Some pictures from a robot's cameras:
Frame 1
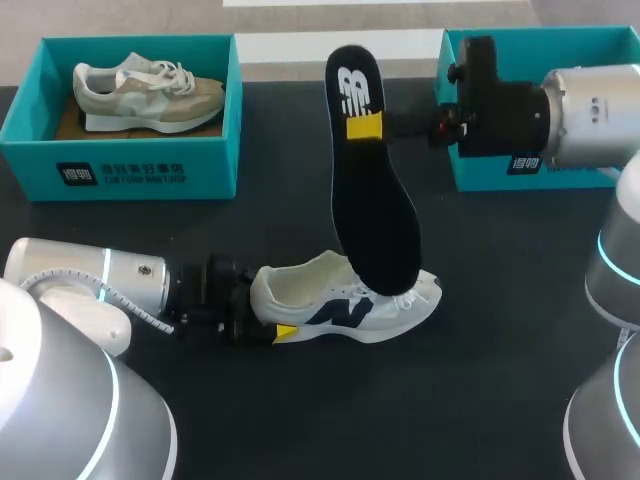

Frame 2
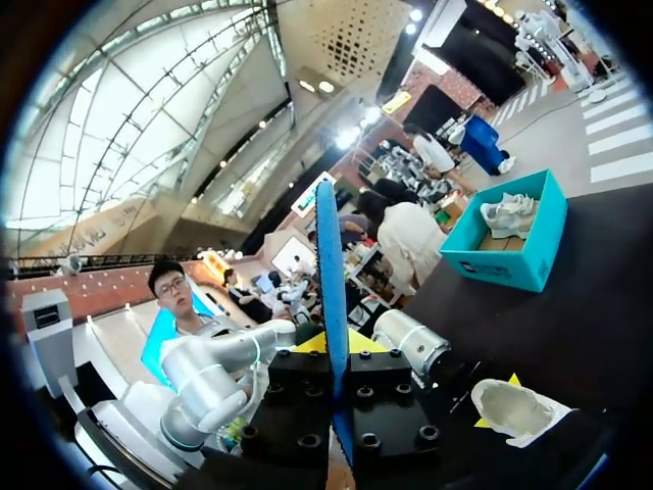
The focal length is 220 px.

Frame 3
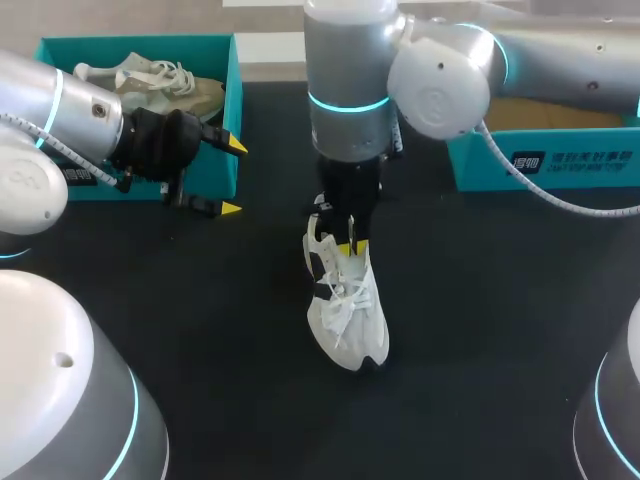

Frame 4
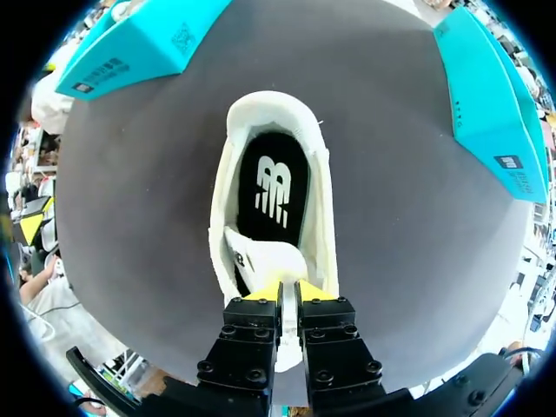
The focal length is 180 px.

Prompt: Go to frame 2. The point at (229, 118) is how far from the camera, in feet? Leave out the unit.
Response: 13.3

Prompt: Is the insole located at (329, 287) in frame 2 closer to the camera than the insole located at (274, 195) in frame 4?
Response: yes

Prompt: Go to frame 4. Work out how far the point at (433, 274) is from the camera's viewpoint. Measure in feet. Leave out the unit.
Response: 0.7

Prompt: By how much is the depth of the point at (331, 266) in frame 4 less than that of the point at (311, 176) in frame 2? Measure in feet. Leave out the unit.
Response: 23.6

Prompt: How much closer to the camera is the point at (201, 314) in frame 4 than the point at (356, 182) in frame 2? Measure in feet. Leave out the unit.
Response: 22.8

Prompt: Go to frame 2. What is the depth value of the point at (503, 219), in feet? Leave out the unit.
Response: 1.7

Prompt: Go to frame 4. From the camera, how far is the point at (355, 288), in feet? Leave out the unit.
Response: 0.7

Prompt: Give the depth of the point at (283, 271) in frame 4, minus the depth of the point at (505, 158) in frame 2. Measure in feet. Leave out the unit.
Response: -7.0

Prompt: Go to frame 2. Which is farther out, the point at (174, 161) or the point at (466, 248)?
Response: point at (174, 161)

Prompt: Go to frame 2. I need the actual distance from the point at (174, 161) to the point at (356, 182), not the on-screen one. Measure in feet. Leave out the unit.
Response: 18.7

